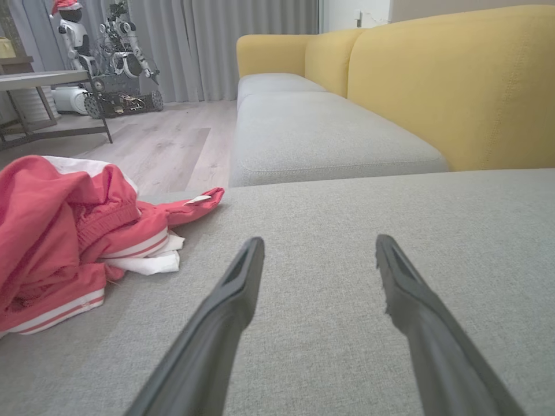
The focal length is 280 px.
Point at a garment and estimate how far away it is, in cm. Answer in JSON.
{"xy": [46, 242], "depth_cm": 21.3}
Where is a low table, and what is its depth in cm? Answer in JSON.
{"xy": [17, 81], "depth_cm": 137.6}
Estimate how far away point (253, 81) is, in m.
2.079
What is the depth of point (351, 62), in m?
1.502
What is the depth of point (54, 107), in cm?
258.5
